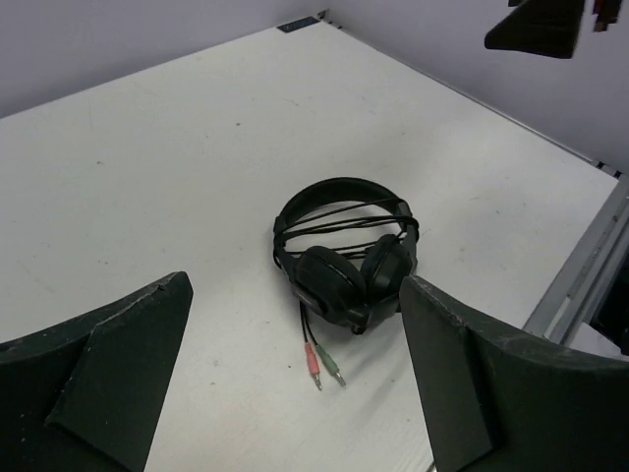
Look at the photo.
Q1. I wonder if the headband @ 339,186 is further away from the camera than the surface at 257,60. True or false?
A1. false

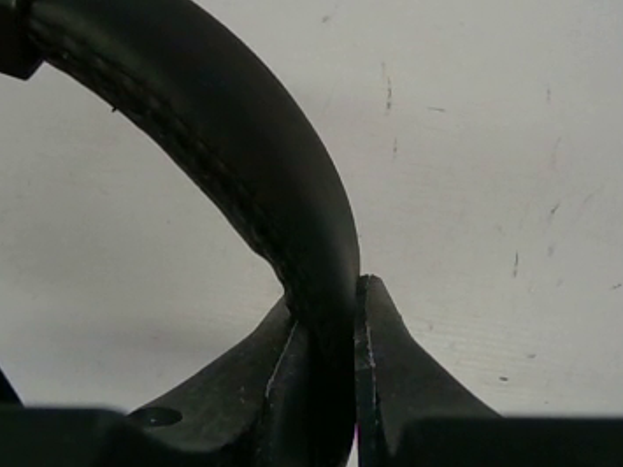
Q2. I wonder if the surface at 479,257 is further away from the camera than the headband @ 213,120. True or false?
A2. true

